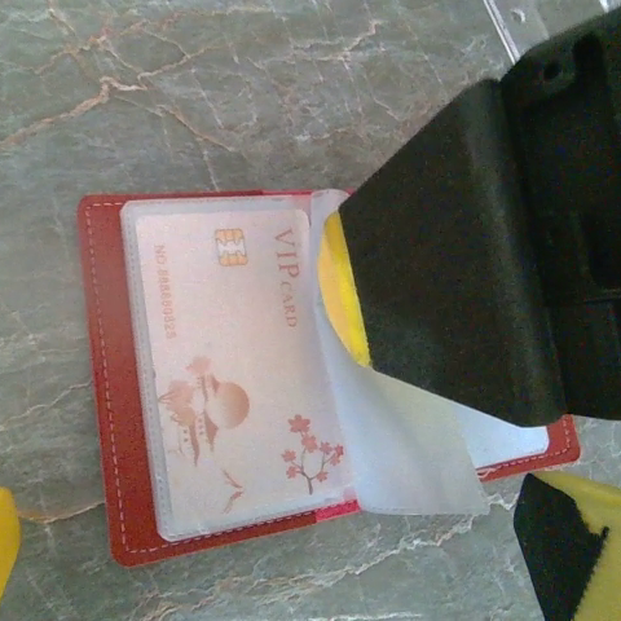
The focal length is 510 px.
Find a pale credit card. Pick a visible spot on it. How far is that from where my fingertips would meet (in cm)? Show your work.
Where the fingertips would meet: pixel (265, 500), depth ≈ 9.4 cm
Pale credit card: pixel (241, 417), depth ≈ 14.3 cm
Ahead = object depth - fingertip depth = 14.3 - 9.4 = 4.9 cm
Right of the fingertips ≈ -0.6 cm
Down from the fingertips ≈ -0.5 cm
Distance = √(ahead² + right² + down²) = √(4.9² + (-0.6)² + (-0.5)²) = 5.0 cm
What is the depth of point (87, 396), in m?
0.144
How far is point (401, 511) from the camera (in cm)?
14.4
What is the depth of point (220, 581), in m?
0.144
